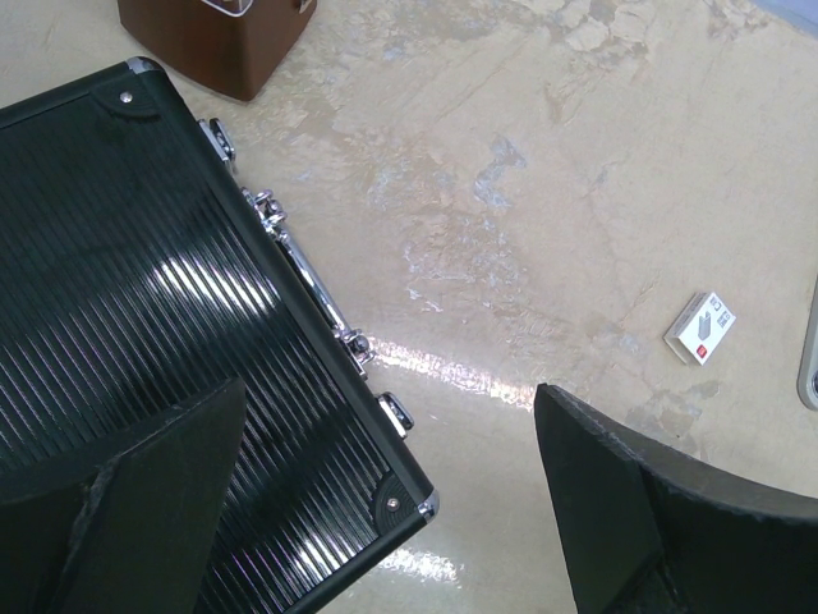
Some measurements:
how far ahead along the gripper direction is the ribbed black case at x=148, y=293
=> 3.5 inches
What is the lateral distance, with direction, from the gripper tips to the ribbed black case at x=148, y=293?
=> Left 4.9 inches
